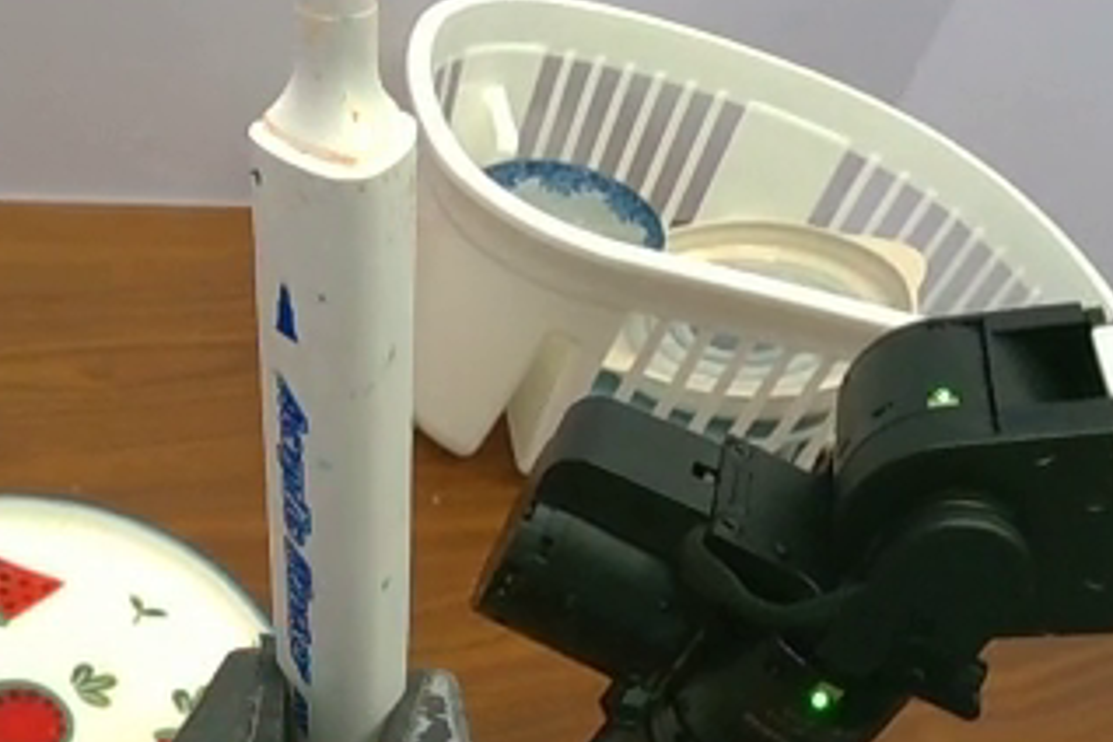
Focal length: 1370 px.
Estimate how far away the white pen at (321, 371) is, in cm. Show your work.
Real span ≈ 1.2 cm
Endpoints: (264, 371), (411, 371)
Apparent span = 411 − 264 = 147 px
Distance = focal length × real span ÷ apparent span = 1370 × 1.2 ÷ 147 = 11.2 cm
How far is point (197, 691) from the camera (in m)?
0.54
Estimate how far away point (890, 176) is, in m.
0.88
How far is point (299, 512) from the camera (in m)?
0.12
